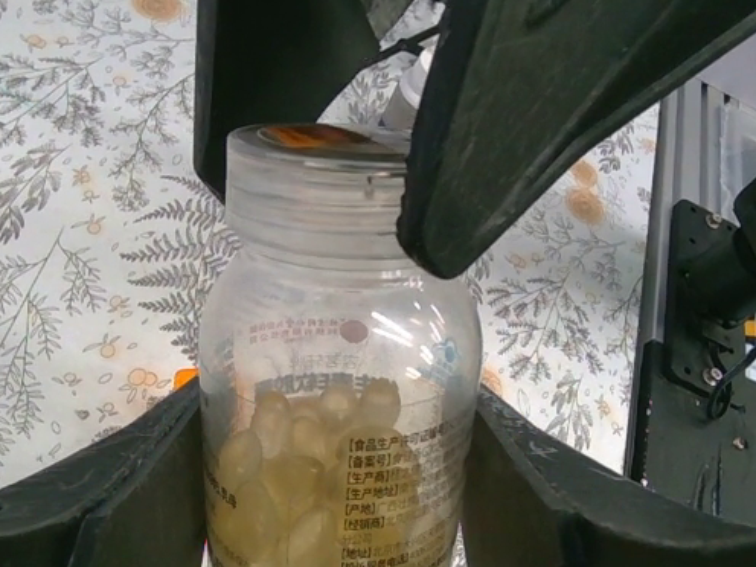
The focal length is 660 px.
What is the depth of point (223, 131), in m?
0.126
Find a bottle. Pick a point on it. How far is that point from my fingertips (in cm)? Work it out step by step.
Where the fingertips would meet: at (334, 391), depth ~ 14.9 cm
Bottle: at (339, 336), depth ~ 10.1 cm
Forward = object depth - fingertip depth = 10.1 - 14.9 = -4.8 cm
Right of the fingertips ~ 0.1 cm
Down from the fingertips ~ -1.5 cm
Straight-line distance = sqrt(forward**2 + right**2 + down**2) = sqrt((-4.8)**2 + 0.1**2 + (-1.5)**2) = 5.0 cm
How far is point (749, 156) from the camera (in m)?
0.695
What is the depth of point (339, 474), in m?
0.103
